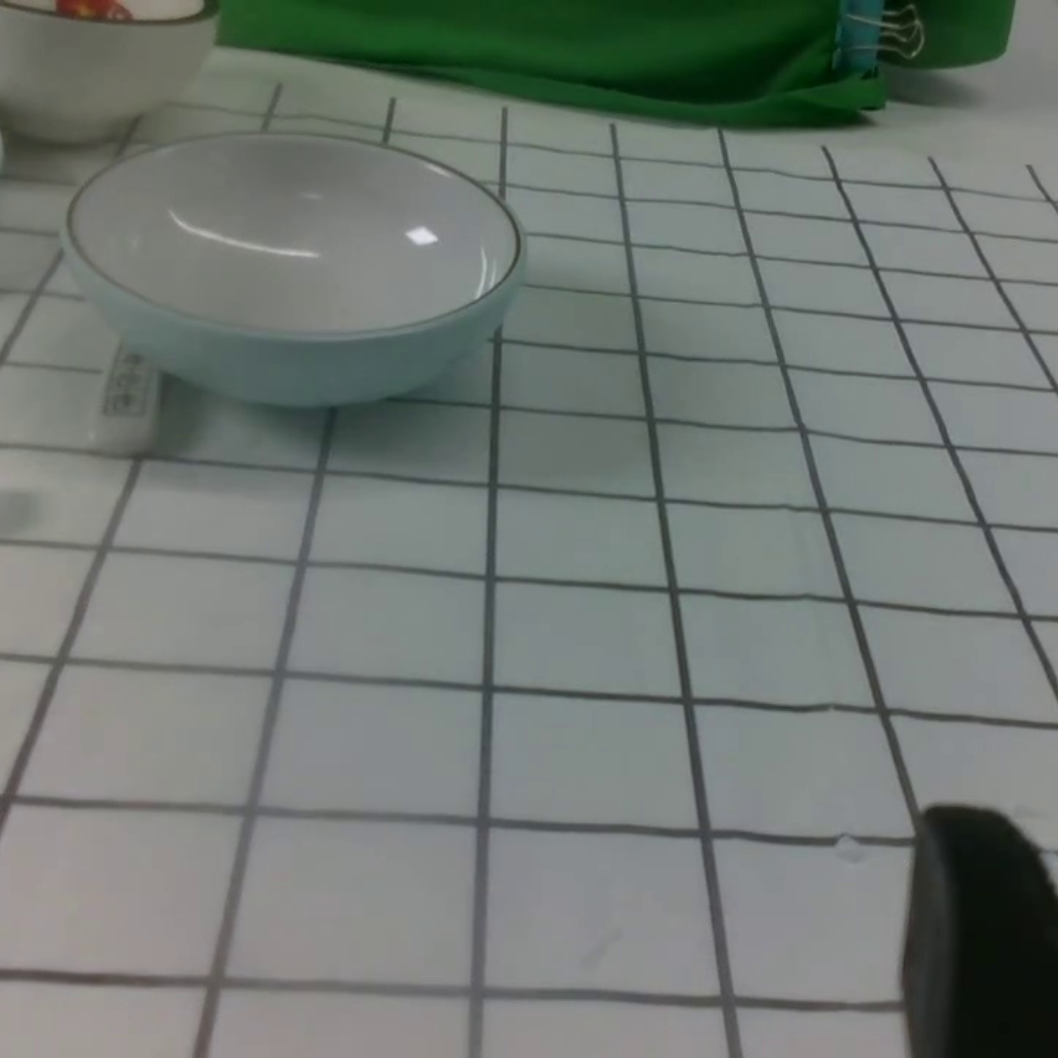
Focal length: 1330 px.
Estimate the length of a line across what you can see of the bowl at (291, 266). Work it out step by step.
Real size ≈ 12.3 cm
Edge pixels: (67, 259), (523, 280)
Size in the image = √((523 - 67)² + (280 - 259)²) = 456 px
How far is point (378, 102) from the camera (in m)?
0.556
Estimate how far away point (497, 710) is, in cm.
30.5
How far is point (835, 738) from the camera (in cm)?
31.4
